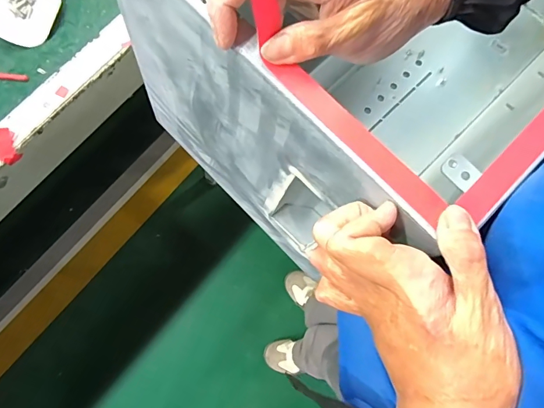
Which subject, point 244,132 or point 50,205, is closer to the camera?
point 244,132

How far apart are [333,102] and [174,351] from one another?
43.26 inches

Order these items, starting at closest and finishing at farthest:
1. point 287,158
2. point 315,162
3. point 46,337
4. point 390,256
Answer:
point 390,256 < point 315,162 < point 287,158 < point 46,337

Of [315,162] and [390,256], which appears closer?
[390,256]

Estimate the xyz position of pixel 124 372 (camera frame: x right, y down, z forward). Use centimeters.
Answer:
(-42.7, 48.6, 112.2)

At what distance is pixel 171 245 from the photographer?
3.910 feet

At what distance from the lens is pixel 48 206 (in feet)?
3.707

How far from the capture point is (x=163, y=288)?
1.170 metres

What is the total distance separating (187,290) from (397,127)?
2.591ft

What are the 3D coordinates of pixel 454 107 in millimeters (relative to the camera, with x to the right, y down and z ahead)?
(264, -141, 628)

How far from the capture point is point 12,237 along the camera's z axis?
1.100 m

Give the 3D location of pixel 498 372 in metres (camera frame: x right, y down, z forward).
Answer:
(0.106, 0.080, 0.203)

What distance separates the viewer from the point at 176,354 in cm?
116.3

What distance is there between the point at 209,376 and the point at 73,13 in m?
1.000

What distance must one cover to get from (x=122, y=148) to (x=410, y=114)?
2.728 ft

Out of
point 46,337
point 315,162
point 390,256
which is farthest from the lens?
point 46,337

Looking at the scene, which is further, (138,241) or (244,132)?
(138,241)

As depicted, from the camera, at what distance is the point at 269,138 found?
0.971ft

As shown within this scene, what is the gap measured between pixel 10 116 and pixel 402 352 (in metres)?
0.527

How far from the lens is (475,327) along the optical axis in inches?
8.09

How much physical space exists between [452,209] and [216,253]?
1.046 meters

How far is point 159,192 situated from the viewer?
1.177m

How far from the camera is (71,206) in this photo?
3.821ft
